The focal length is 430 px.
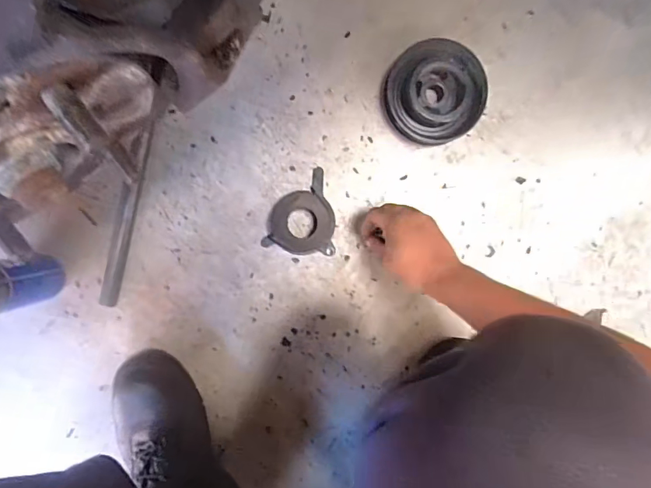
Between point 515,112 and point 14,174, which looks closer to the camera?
point 14,174

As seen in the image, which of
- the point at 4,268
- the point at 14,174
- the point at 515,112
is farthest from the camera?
the point at 515,112

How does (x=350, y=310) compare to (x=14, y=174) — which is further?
(x=350, y=310)

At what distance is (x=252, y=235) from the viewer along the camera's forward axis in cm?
61.9

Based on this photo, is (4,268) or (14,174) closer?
(14,174)

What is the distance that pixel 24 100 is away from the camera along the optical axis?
0.160m

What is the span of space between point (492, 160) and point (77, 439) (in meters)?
0.732

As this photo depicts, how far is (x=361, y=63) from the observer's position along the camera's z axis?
60.7 centimetres

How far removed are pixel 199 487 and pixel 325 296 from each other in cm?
30.8

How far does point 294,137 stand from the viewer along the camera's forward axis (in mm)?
609

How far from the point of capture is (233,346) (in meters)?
0.628

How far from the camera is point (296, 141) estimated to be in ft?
2.001

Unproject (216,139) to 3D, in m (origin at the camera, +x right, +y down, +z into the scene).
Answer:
(-0.154, -0.148, 0.604)

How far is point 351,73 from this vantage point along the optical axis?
607 mm

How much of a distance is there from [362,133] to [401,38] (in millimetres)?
145

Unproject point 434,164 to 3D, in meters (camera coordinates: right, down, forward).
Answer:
(0.158, -0.115, 0.619)

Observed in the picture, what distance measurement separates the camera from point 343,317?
63.2cm

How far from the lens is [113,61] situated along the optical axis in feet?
0.581

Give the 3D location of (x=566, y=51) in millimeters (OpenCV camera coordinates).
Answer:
(344, -274, 609)

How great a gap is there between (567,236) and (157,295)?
23.95 inches

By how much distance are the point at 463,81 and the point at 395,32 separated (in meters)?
0.125

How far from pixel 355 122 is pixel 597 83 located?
13.94 inches

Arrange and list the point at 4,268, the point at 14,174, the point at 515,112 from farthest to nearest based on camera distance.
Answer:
1. the point at 515,112
2. the point at 4,268
3. the point at 14,174
